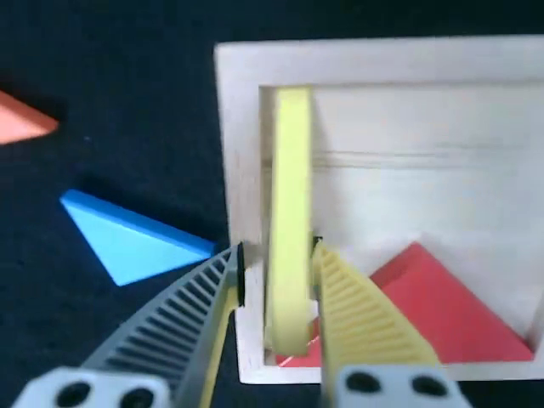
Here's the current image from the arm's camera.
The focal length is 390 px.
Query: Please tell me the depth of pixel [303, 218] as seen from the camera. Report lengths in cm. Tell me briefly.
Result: Pixel [303, 218] has a depth from the camera of 10.7 cm.
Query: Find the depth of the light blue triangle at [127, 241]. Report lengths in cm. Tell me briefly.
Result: From the viewpoint of this photo, the light blue triangle at [127, 241] is 12.0 cm away.
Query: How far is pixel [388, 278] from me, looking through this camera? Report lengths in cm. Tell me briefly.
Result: The distance from the camera to pixel [388, 278] is 12.6 cm.
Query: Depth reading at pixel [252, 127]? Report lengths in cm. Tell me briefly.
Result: Pixel [252, 127] lies at roughly 10.4 cm from the camera.
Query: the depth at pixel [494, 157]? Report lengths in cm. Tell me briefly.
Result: The distance between the lens and pixel [494, 157] is 11.1 cm.
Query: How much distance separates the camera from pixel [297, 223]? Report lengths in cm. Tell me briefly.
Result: Measured from the camera, pixel [297, 223] is 10.8 cm away.
